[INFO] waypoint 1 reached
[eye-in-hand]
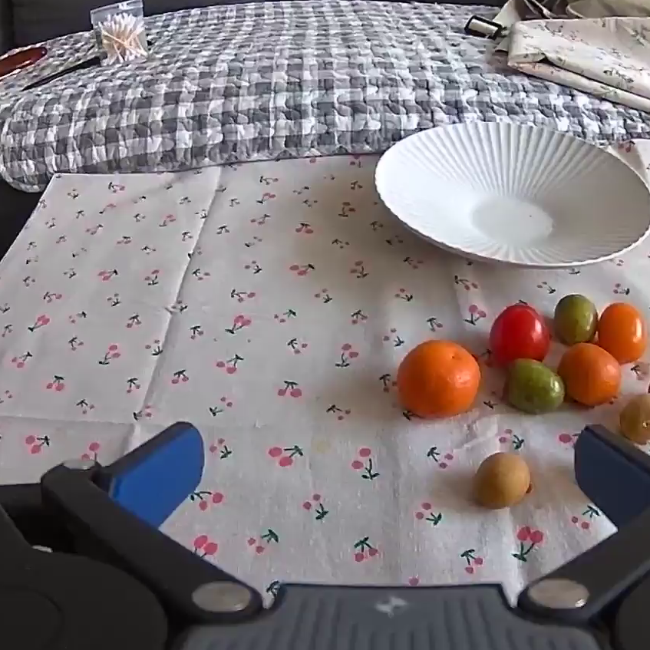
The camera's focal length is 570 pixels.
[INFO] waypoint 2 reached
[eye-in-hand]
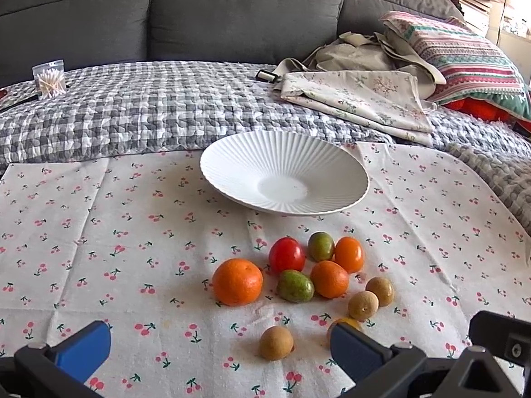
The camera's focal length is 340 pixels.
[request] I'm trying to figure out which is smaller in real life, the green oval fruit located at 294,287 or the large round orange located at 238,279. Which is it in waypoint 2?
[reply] The green oval fruit
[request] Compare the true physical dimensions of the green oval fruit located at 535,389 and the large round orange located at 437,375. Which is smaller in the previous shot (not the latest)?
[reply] The green oval fruit
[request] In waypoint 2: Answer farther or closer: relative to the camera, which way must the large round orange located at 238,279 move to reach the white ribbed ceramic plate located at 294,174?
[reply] Farther
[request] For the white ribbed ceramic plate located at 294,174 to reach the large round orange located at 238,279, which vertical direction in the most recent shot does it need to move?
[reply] Down
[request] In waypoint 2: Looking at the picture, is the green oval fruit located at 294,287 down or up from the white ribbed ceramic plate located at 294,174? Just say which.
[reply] Down
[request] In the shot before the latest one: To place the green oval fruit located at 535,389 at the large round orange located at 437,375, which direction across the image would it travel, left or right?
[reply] Left
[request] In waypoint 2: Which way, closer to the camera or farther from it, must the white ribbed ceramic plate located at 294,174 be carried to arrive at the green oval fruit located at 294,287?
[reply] Closer
